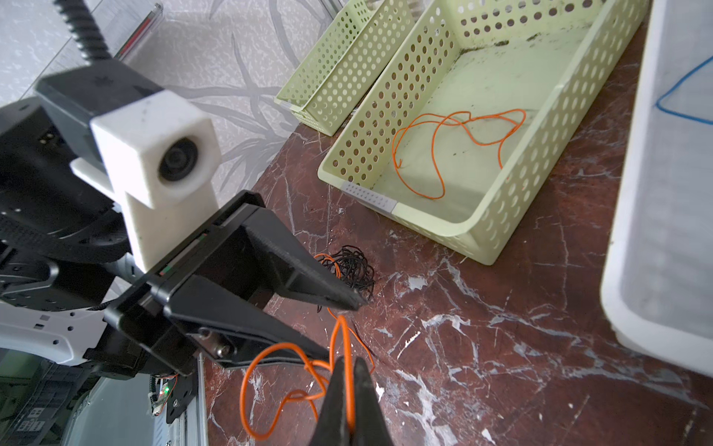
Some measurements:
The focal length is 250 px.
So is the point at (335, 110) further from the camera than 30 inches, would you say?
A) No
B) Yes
A)
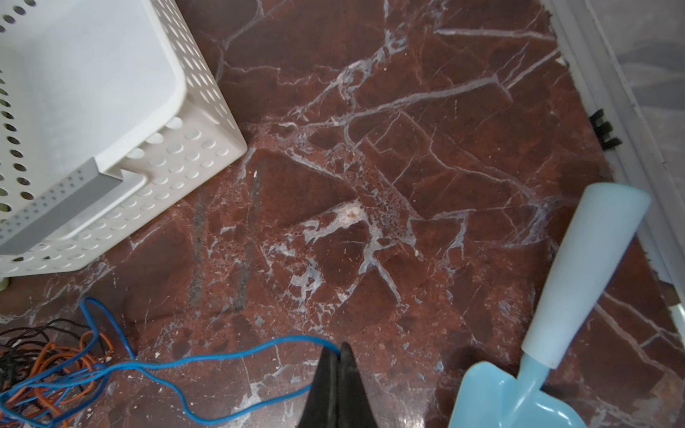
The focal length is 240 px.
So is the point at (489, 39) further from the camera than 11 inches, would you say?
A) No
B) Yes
A)
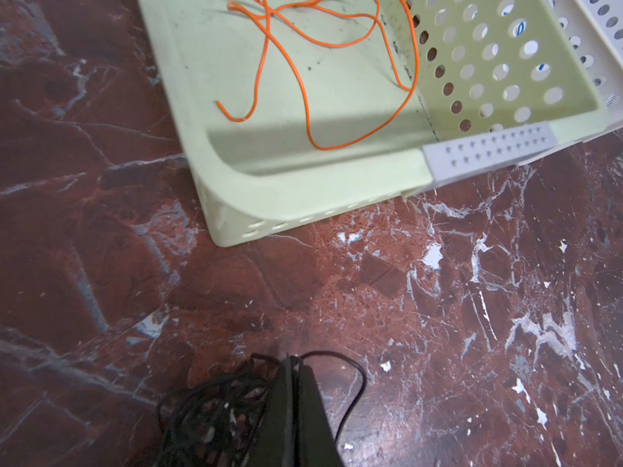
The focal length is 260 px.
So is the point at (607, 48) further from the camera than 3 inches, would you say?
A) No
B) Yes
B)
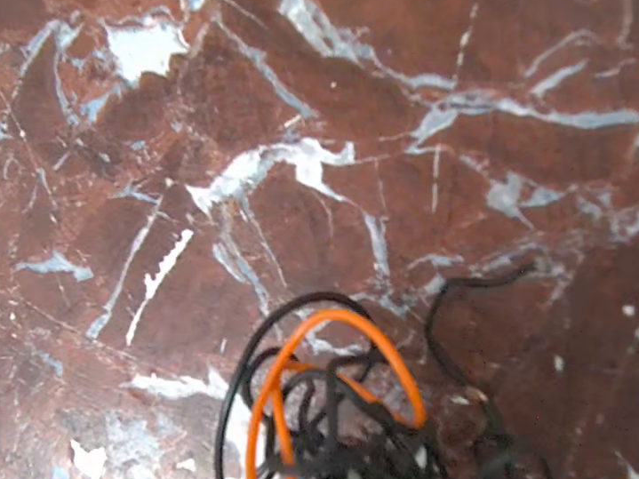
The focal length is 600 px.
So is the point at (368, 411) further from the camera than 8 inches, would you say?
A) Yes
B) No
B)
